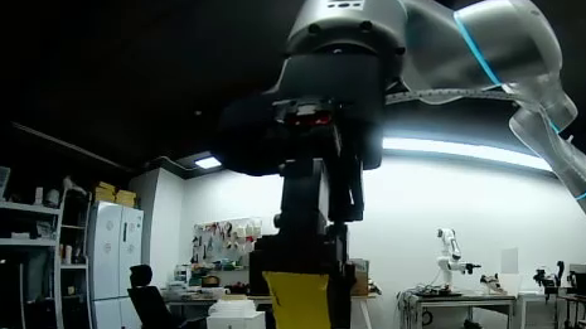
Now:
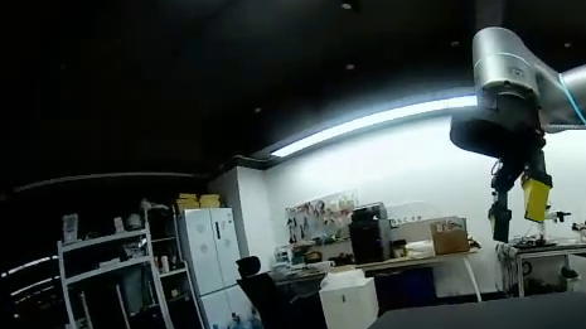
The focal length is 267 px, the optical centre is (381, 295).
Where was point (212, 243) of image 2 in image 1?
[116, 245]
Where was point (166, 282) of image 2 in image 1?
[65, 276]
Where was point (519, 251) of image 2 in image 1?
[421, 299]
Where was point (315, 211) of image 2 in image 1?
[222, 232]
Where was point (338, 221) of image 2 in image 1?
[241, 247]
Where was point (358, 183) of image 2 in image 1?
[268, 212]
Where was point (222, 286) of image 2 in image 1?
[116, 295]
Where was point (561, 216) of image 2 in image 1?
[470, 268]
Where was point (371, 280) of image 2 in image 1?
[261, 314]
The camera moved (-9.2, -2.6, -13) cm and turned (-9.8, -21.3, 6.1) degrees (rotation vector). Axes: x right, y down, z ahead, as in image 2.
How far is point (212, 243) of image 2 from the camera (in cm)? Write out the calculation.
Same point in image 1: (116, 245)
Lens distortion: too large to triangulate
Depth ≈ 282.9 cm
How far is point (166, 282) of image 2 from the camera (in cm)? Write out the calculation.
Same point in image 1: (65, 276)
Lens distortion: too large to triangulate
Depth ≈ 236.9 cm
